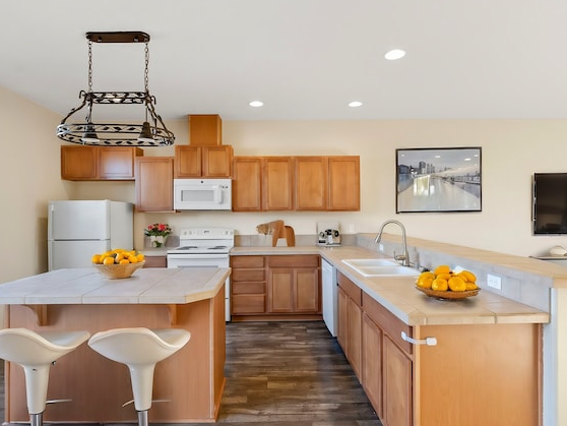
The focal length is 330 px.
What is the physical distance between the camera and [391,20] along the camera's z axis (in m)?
2.28

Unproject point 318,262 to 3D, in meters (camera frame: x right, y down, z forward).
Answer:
(0.44, 0.62, 4.16)

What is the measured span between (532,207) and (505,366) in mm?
4112

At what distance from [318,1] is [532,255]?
4676 millimetres

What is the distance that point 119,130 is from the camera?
89.2 inches

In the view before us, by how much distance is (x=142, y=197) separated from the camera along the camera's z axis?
14.3 ft

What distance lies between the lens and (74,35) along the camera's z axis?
242cm

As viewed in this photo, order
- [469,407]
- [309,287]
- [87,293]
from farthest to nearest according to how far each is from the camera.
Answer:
[309,287] > [87,293] > [469,407]

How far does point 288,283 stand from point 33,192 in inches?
127

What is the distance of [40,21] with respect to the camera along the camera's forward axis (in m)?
2.24

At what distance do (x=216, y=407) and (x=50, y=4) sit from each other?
9.16ft

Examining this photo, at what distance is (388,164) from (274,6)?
10.3 ft

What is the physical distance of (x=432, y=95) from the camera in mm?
3754

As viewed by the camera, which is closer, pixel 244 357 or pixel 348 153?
pixel 244 357

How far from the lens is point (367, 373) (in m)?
2.25

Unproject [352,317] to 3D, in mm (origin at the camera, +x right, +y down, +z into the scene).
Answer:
(546, 836, 2656)

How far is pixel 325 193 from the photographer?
4.43 meters

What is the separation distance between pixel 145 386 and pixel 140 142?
5.57 ft

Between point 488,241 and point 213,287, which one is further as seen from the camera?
point 488,241

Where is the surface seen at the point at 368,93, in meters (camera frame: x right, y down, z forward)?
(0.93, -1.32, 3.68)

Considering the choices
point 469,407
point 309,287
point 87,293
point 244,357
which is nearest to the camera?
point 469,407

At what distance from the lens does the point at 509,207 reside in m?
4.76

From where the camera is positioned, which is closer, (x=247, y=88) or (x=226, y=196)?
(x=247, y=88)
